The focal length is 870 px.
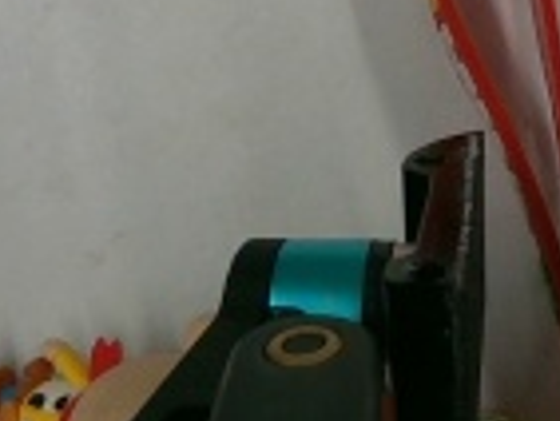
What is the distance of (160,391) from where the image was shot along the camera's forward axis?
2.94 inches

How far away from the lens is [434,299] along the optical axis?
0.07 meters

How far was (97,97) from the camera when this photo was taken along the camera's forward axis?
15.1 centimetres

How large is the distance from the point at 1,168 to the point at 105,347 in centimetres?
4.0

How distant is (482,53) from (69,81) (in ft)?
0.23

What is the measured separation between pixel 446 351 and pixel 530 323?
0.06 metres

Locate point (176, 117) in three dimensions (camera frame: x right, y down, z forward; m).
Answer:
(-0.015, -0.015, 0.145)

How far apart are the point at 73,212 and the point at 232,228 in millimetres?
27

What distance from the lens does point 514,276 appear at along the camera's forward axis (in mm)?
122

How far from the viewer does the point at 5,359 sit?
149mm

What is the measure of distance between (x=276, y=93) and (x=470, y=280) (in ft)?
0.23

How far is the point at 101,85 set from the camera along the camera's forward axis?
0.15m

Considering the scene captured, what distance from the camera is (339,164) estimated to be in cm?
13.4

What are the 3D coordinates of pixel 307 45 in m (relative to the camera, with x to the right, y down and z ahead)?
(0.005, -0.026, 0.140)

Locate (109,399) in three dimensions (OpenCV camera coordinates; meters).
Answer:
(-0.020, 0.023, 0.116)

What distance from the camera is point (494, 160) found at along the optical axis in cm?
12.6

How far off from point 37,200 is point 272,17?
0.05 meters

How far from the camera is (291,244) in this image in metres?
0.09
